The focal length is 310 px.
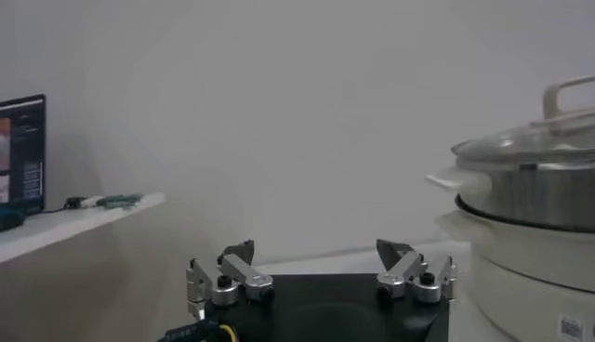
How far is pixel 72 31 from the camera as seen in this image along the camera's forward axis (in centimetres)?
67.8

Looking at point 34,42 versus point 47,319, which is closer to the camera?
point 34,42

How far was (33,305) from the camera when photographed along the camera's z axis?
77.6 centimetres

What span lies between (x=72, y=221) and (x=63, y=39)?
496 millimetres

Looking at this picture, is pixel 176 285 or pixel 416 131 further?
pixel 176 285

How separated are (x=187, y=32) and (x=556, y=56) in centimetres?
76.1

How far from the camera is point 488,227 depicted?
333 millimetres

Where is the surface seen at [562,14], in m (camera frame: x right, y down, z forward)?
(0.512, -0.311, 0.592)

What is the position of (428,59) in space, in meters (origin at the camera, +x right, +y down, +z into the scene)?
(0.263, -0.234, 0.625)

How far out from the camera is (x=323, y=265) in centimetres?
63.5

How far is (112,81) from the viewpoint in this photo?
27.00 inches

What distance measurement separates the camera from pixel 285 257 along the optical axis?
703 mm

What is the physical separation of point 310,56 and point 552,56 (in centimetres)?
48.3

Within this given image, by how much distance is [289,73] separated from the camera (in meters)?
0.652

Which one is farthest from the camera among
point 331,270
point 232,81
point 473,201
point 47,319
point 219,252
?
point 47,319

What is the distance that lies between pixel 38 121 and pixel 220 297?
2.300 feet

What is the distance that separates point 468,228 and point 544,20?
524 mm

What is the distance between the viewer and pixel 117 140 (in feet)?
2.306

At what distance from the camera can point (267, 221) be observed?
0.699 metres

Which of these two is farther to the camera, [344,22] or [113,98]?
[113,98]

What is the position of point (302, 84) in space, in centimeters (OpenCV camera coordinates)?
(0.4, -19.2, 65.3)

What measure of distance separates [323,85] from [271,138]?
0.523 ft

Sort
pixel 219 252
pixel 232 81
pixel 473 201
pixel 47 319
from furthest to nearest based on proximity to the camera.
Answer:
pixel 47 319 → pixel 219 252 → pixel 232 81 → pixel 473 201
